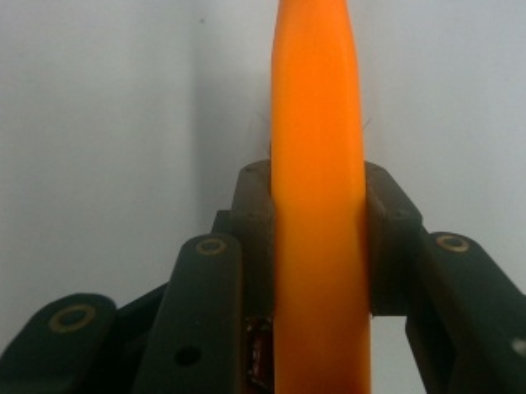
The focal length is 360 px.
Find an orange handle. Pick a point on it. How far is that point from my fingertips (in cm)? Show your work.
Where the fingertips would meet: pixel (312, 216), depth ≈ 11.2 cm
Orange handle: pixel (321, 303), depth ≈ 8.0 cm
Ahead = object depth - fingertip depth = 8.0 - 11.2 = -3.2 cm
Right of the fingertips ≈ 0.0 cm
Down from the fingertips ≈ 1.8 cm
Distance = √(ahead² + right² + down²) = √((-3.2)² + 0.0² + 1.8²) = 3.7 cm
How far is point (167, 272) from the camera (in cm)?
13.5
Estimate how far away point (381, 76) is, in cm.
17.4
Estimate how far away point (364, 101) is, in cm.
16.9
